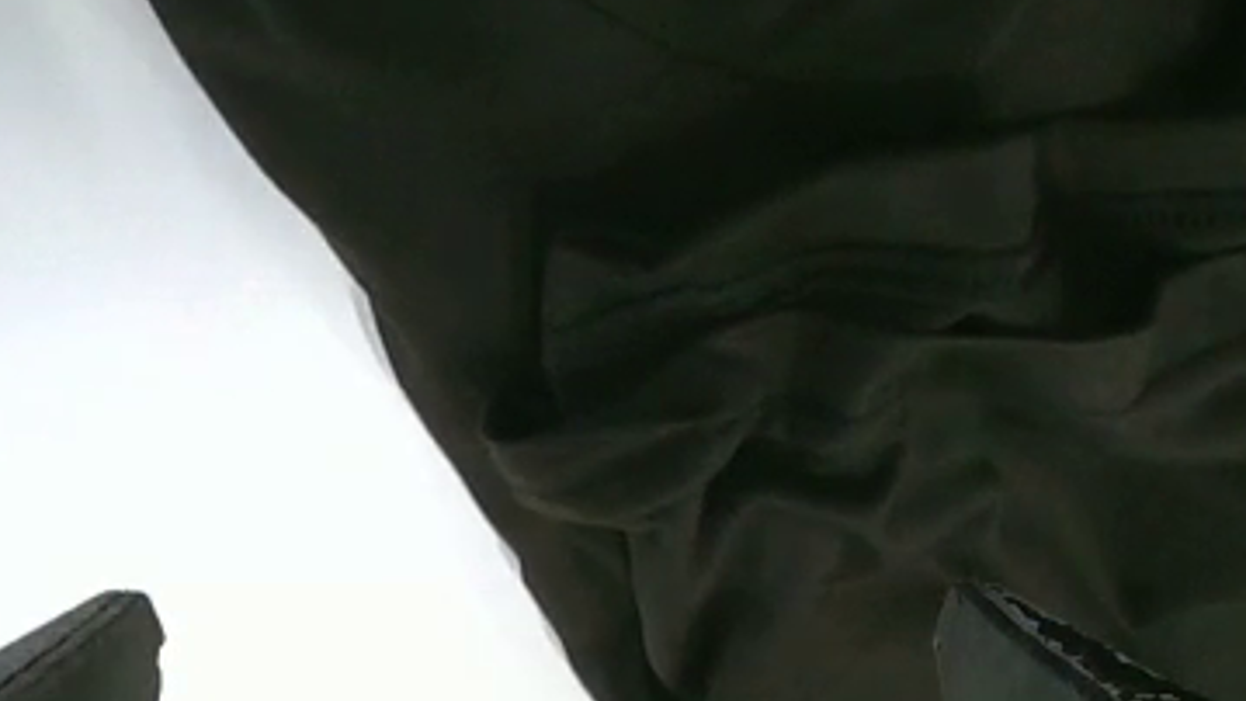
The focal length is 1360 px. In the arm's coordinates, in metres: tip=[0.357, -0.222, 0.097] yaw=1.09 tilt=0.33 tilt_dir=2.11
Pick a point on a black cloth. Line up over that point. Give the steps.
Black cloth: pixel (914, 105)
Spot straight below the gripper: (471, 332)
Gap right in the image ≈ 0.063 m
Gap up in the image ≈ 0.031 m
Image right, in the arm's axes = (cos(yaw), sin(yaw)) = (cos(1.09), sin(1.09)) = (0.462, 0.887)
Image up, in the arm's axes = (-sin(yaw), cos(yaw)) = (-0.887, 0.462)
Move = gap right × image right + gap up × image up = 0.063 × (0.462, 0.887) + 0.031 × (-0.887, 0.462) = (0.002, 0.070) m
New position = tip + move = (0.357, -0.222) + (0.002, 0.070) = (0.359, -0.152) m
Length of the move = √(0.002² + 0.070²) = 0.070 m
Already lined up (within 0.02 m)? 0.070 ≥ 0.02, so no
